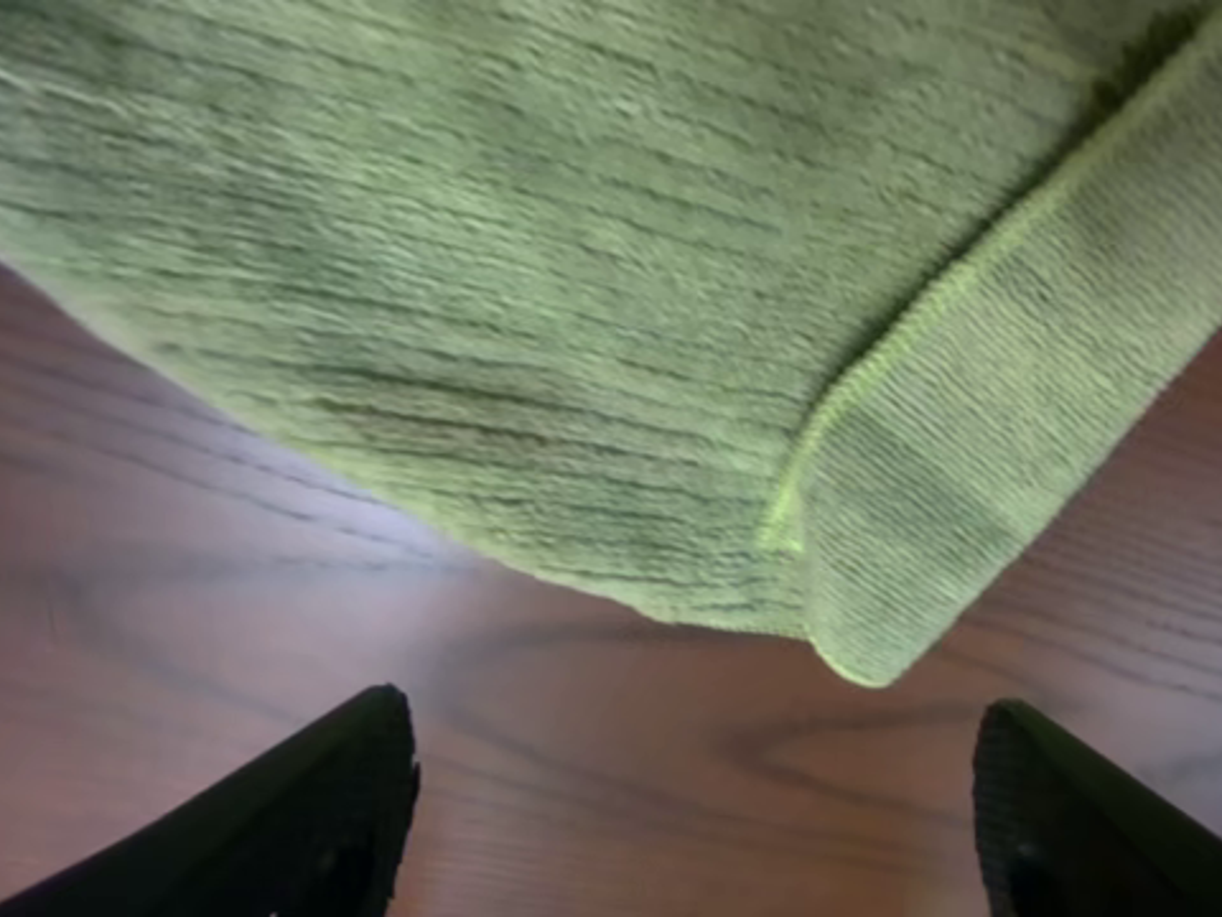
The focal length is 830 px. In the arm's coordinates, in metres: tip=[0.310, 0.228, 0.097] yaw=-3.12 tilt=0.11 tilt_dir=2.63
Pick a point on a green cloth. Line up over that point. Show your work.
Green cloth: pixel (724, 289)
Where the gripper would land: (649, 392)
Offset right in the picture ≈ 0.016 m
Offset up in the picture ≈ 0.025 m
Picture right, in the arm's axes = (cos(yaw), sin(yaw)) = (cos(-3.12), sin(-3.12)) = (-1.000, -0.022)
Picture up, in the arm's axes = (-sin(yaw), cos(yaw)) = (0.022, -1.000)
Move = offset right × picture right + offset up × picture up = 0.016 × (-1.000, -0.022) + 0.025 × (0.022, -1.000) = (-0.015, -0.025) m
Target = tip + move = (0.310, 0.228) + (-0.015, -0.025) = (0.295, 0.203) m
Length of the move = √((-0.015)² + (-0.025)²) = 0.029 m
Lined up already (within 0.02 m)? 0.029 ≥ 0.02, so no
